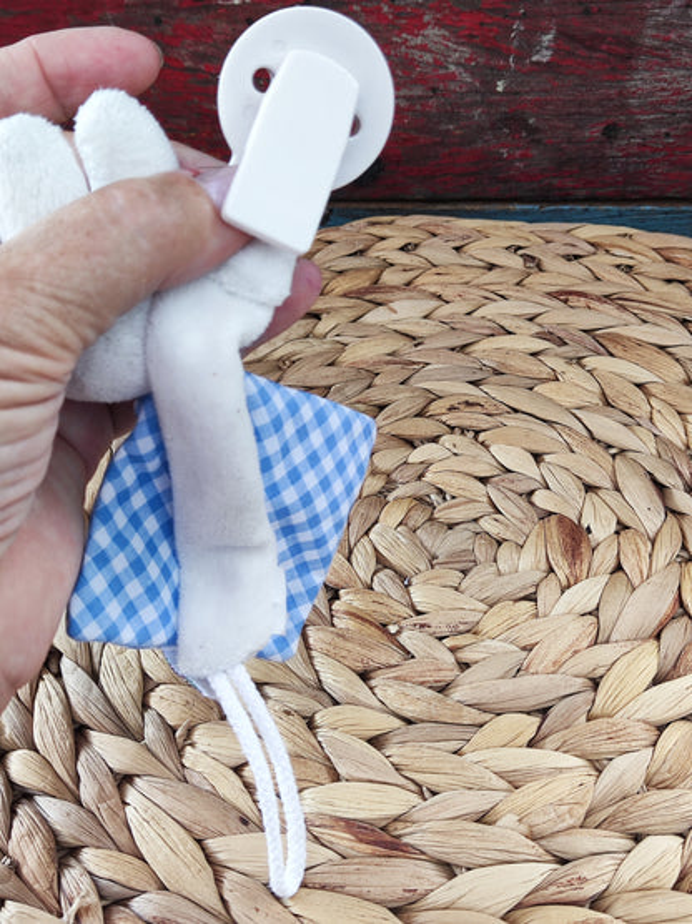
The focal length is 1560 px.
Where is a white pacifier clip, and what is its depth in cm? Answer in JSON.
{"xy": [286, 215], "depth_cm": 31.5}
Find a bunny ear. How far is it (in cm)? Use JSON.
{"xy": [120, 140], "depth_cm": 31.2}
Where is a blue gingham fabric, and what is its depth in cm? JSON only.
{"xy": [145, 516], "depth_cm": 34.3}
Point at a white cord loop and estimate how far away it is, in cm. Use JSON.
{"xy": [260, 765], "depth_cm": 35.4}
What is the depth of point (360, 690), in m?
0.409
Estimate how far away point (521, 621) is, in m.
0.424
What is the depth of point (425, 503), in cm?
44.9
